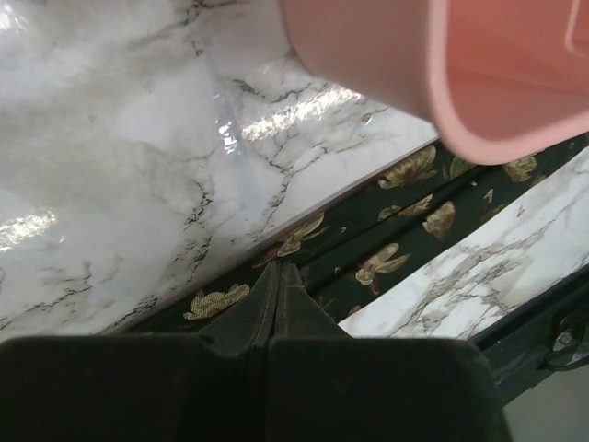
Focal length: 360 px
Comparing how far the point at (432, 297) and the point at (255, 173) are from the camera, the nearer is the point at (255, 173).
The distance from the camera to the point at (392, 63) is 2.9 inches.
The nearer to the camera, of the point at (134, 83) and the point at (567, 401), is the point at (134, 83).
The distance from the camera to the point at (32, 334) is 5.5 inches.
